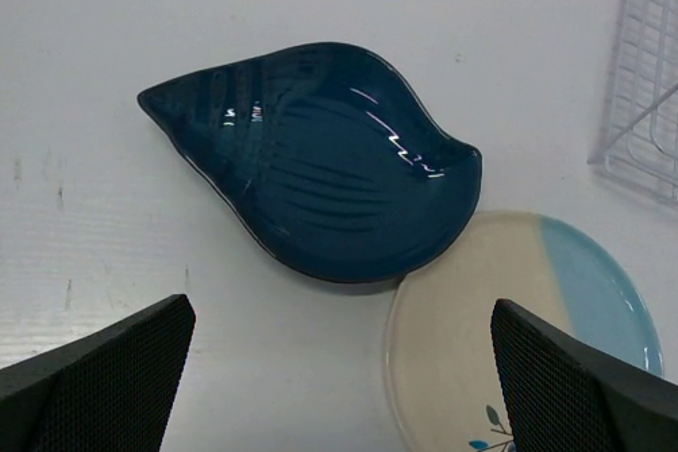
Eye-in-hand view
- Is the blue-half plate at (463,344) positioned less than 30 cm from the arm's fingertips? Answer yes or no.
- yes
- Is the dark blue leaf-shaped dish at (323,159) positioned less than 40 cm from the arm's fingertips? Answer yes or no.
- yes
